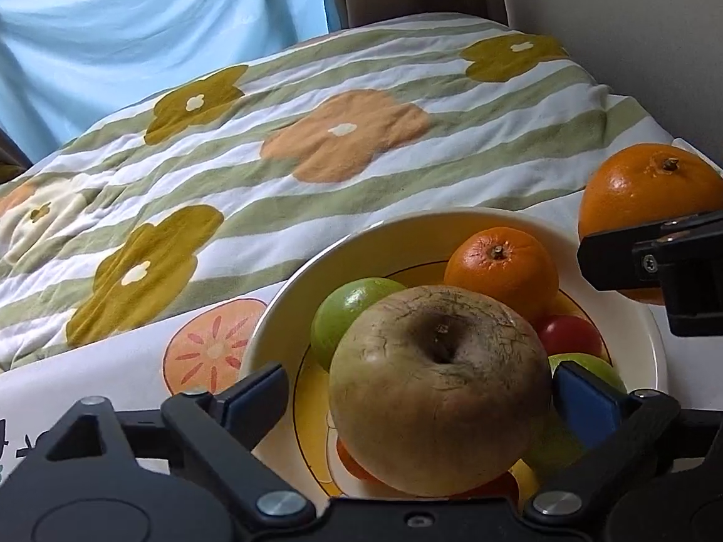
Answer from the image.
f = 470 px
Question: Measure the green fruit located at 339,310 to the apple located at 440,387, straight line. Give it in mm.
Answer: 108 mm

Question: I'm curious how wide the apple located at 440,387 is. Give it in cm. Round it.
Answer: 6 cm

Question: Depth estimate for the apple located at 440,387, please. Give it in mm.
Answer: 112 mm

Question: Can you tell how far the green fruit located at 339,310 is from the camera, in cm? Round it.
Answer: 21 cm

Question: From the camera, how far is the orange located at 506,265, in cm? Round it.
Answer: 22 cm

